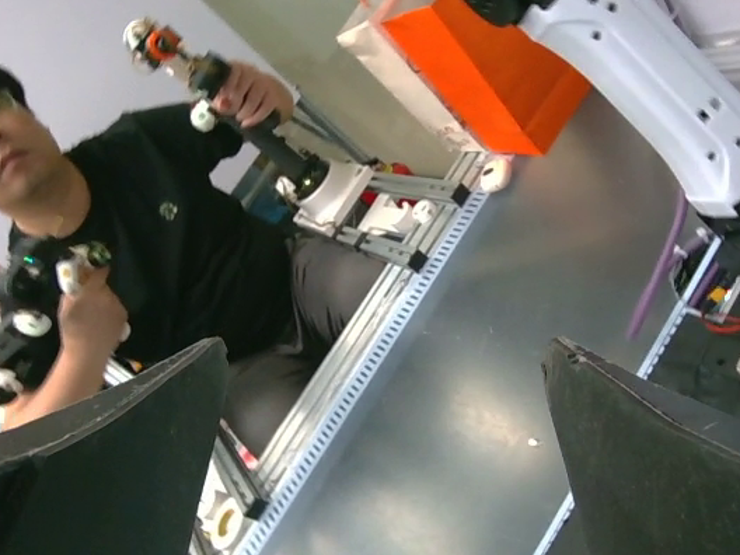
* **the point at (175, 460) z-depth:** 0.11 m
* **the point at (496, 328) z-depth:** 0.66 m
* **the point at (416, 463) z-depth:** 0.63 m
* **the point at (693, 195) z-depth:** 0.38 m
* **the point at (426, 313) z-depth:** 0.76 m
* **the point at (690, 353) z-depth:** 0.48 m
